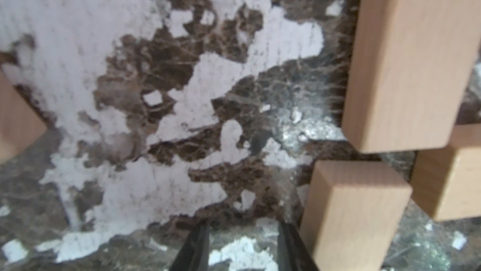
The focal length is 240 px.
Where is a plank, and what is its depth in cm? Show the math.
Position in the image: (358, 197)
Edges: (303, 214), (387, 248)
Size in pixels = √((387 − 303)² + (248 − 214)²) = 91 px
Physical size ≈ 3.2 cm
Distance = focal length × physical size / size in pixels = 240 × 3.2 / 91 = 8.4 cm
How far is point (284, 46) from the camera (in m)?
0.07
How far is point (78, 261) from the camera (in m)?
0.09
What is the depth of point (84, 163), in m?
0.08
